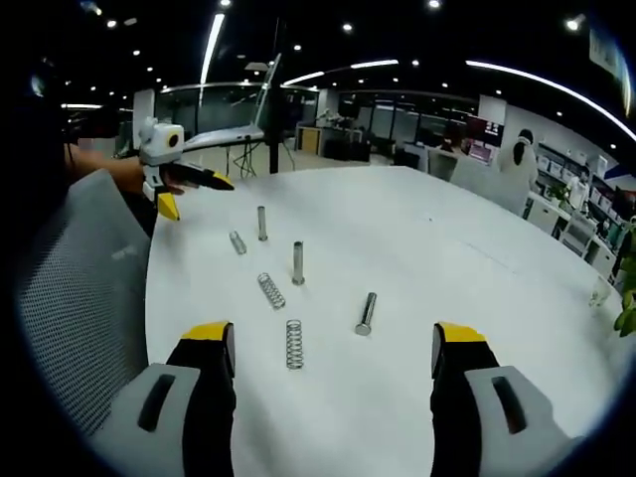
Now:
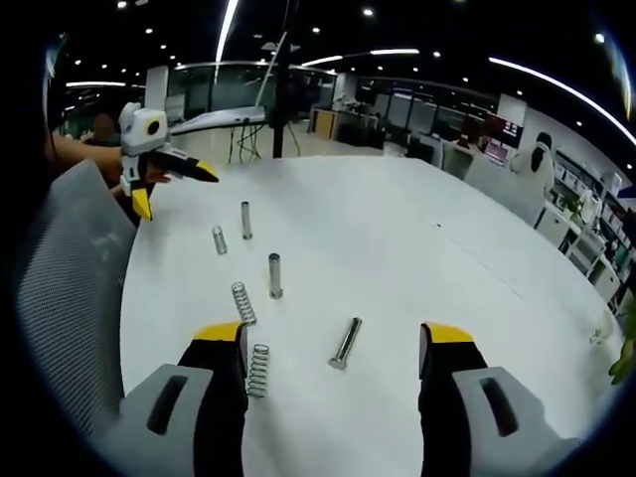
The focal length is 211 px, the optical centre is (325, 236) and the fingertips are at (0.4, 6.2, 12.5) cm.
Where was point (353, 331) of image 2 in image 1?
[371, 303]
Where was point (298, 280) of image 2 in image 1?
[316, 269]
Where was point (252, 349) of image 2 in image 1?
[286, 325]
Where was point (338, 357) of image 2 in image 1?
[363, 322]
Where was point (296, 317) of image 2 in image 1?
[319, 297]
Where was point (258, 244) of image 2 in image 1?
[274, 244]
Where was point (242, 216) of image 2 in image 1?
[259, 219]
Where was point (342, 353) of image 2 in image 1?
[365, 320]
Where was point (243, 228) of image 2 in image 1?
[260, 230]
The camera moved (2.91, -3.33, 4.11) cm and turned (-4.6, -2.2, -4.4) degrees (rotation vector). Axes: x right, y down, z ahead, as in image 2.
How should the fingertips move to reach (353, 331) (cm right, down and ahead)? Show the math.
Same point in image 1: (371, 303)
Lens distortion: too large to triangulate
Depth ≈ 20.0 cm
Right of the camera ≈ 2.9 cm
Down from the camera ≈ 9.7 cm
From the fingertips = (right, down, depth) − fingertips = (2.9, 9.7, 20.0) − (0.4, 6.2, 12.5) = (2.5, 3.5, 7.5) cm
Would the fingertips close on that exact spot? no
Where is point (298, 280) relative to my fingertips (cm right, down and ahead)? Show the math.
Same point in image 1: (316, 269)
Lens distortion: small
Corrected for the turn = (316, 269) rotated by (4.6, 2.2, 4.4) degrees = (322, 251)
Shift in y = 251 − 280 = -29 px
Pixels from centre = 251 − 236 = 15 px
Depth = (focal length × move down − pixels from centre × move ahead) / shift = (211 × (-3.33) − 15 × 4.11) / (-29) = (-702.63 − 61.65) / (-29) = -764.28 / (-29) = 26.4 cm
Right of the camera = (x − centre x) × depth / focal length = (298 − 325) × 26.4 / 211 = -3.4 cm
Down from the camera = (y − centre y) × depth / focal length = (280 − 236) × 26.4 / 211 = 5.5 cm
From the fingertips = (right, down, depth) − fingertips = (-3.4, 5.5, 26.4) − (0.4, 6.2, 12.5) = (-3.8, -0.7, 13.9) cm
Would the fingertips close on that exact spot? no
